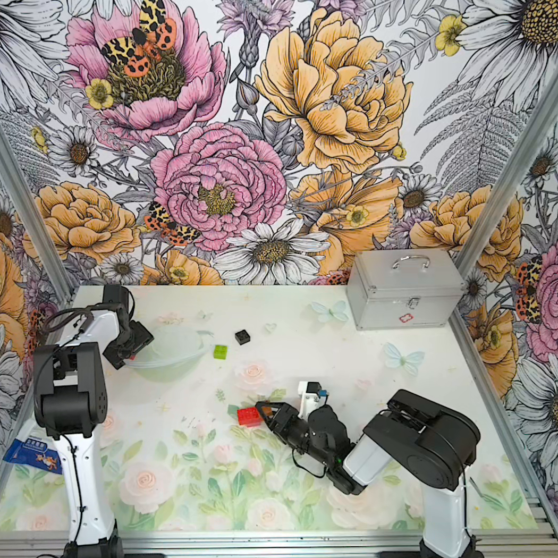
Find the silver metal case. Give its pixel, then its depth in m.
(404, 288), 1.053 m
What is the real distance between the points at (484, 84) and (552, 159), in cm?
22.2
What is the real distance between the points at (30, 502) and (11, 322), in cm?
42.5
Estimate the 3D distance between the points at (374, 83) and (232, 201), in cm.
40.8
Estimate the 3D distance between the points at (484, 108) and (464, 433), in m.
0.74
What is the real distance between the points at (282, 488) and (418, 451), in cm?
41.7
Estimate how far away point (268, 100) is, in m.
0.86
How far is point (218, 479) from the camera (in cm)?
88.0
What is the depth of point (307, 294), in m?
1.27
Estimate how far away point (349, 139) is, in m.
0.93
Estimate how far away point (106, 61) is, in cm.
80.4
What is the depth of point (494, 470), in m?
0.89
